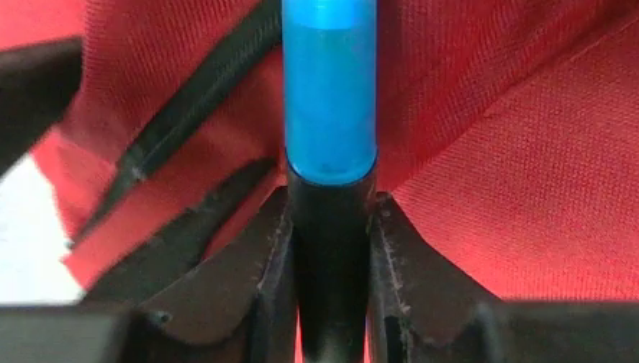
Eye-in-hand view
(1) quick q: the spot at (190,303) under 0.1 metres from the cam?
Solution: yep
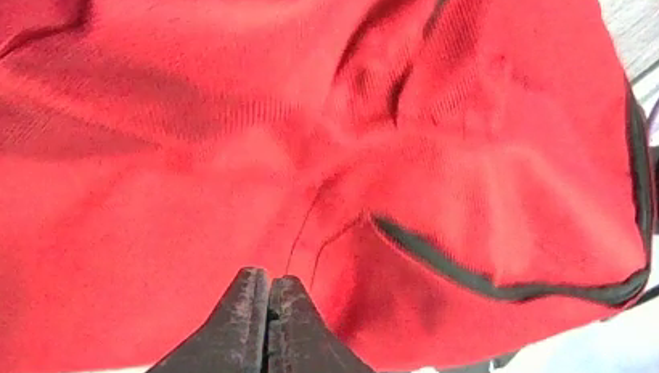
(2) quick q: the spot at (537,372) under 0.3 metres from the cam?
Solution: nope
